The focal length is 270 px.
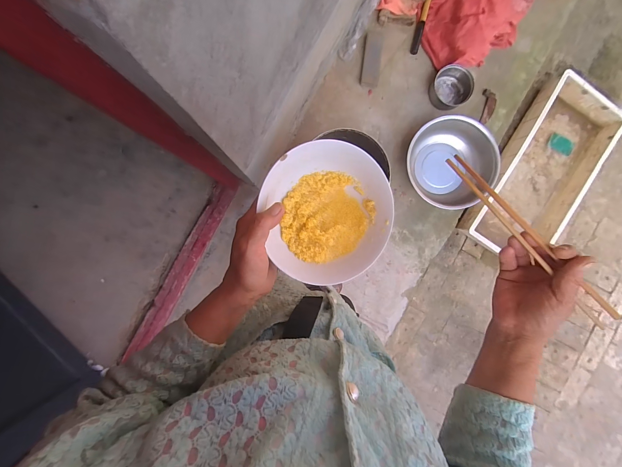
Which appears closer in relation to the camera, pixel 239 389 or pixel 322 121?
pixel 239 389

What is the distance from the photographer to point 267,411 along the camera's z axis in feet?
0.670

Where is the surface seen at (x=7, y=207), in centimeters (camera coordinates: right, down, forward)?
(-104.7, -9.0, 93.9)

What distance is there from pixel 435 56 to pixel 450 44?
66mm

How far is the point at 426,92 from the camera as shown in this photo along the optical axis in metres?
1.162

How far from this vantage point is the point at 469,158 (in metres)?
1.157

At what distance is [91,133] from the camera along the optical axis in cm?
107.8

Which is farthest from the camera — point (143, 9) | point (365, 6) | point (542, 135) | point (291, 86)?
point (542, 135)

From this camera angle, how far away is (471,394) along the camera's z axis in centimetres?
34.1

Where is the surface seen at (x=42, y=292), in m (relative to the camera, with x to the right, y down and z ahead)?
(-0.959, 0.211, 0.972)

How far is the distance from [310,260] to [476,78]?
1.302 metres

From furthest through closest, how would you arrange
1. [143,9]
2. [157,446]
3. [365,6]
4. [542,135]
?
[542,135] > [365,6] > [143,9] > [157,446]

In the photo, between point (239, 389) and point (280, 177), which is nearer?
point (239, 389)

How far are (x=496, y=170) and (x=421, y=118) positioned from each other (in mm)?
376

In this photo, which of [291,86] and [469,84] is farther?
[469,84]

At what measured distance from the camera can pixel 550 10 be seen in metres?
1.184

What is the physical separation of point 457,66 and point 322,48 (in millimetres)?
609

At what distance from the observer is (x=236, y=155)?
25.72 inches

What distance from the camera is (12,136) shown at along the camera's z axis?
2.987ft

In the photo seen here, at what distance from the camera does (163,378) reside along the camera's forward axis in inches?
10.62

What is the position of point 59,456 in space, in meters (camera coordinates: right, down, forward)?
(-0.149, 0.132, 0.161)

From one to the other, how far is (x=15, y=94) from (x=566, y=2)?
215.7cm

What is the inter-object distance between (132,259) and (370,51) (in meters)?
1.254
